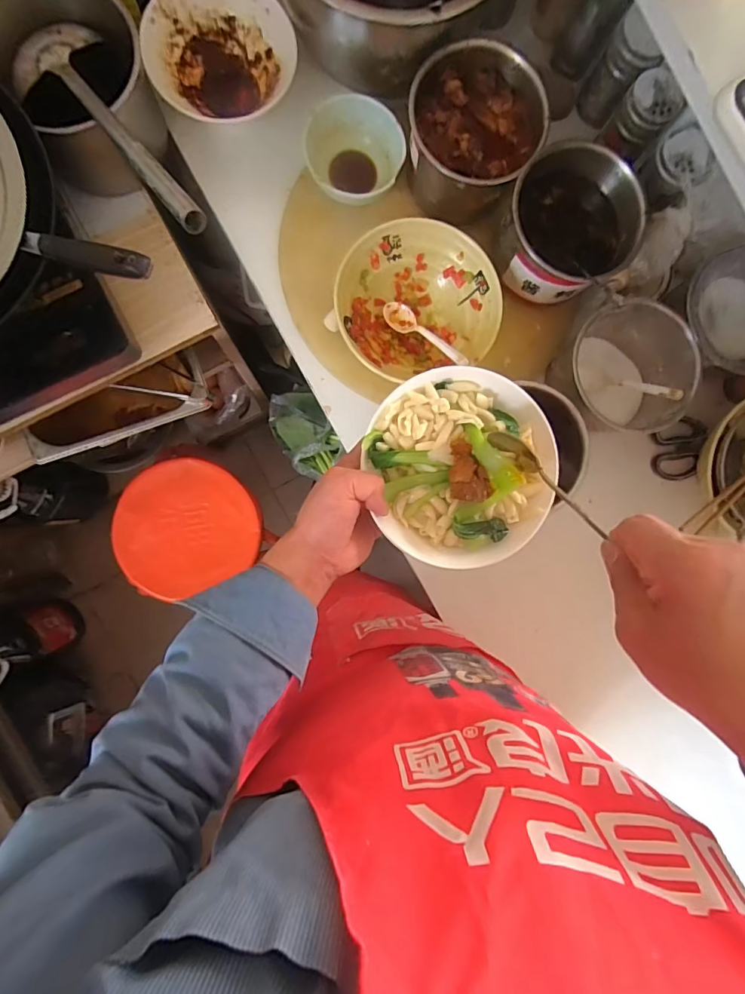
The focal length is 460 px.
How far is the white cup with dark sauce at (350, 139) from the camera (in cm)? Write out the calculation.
Edge pixels: (354, 93), (354, 204)
True size: about 13.7 cm
Size in the image = 204 - 93 = 111 px
Distance from the camera = focal length * true size / size in the image = 460 * 13.7 / 111 = 56.8 cm
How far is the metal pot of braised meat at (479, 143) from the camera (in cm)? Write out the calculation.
Edge pixels: (471, 38), (471, 222)
True size: about 21.9 cm
Size in the image = 222 - 38 = 184 px
Distance from the camera = focal length * true size / size in the image = 460 * 21.9 / 184 = 54.8 cm
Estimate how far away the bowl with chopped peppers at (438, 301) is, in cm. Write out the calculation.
Edge pixels: (333, 301), (503, 301)
True size: about 20.7 cm
Size in the image = 503 - 333 = 170 px
Distance from the camera = focal length * true size / size in the image = 460 * 20.7 / 170 = 56.0 cm
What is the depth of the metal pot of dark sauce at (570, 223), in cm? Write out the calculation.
Edge pixels: (566, 141), (566, 300)
True size: about 18.8 cm
Size in the image = 300 - 141 = 159 px
Distance from the camera = focal length * true size / size in the image = 460 * 18.8 / 159 = 54.4 cm
